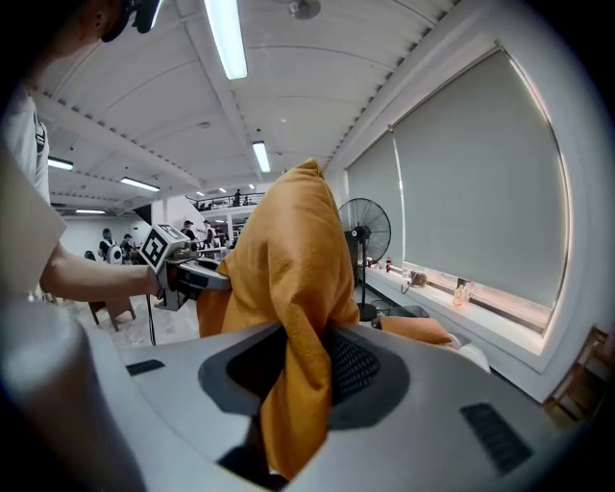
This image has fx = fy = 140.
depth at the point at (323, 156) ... 3.1 meters
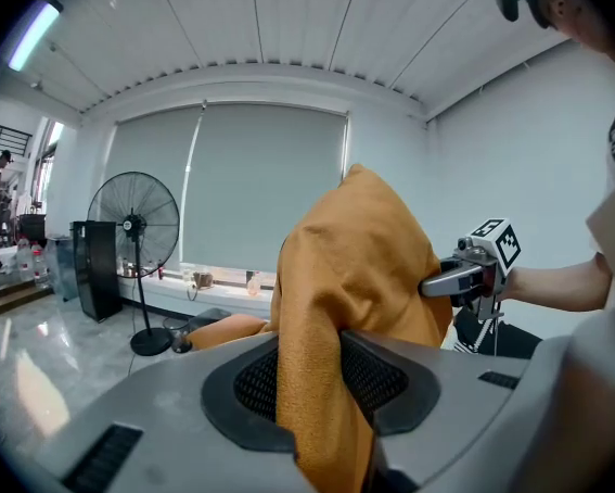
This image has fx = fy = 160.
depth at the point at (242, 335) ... 1.0 meters
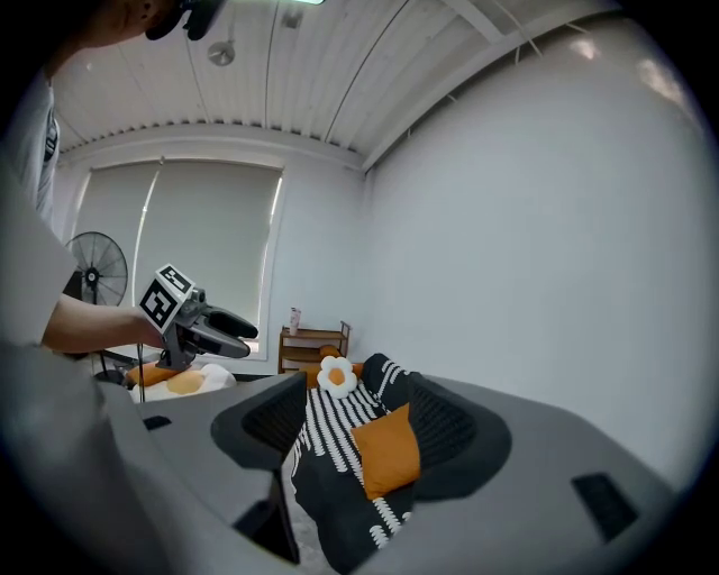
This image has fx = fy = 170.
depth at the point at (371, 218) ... 1.9 meters
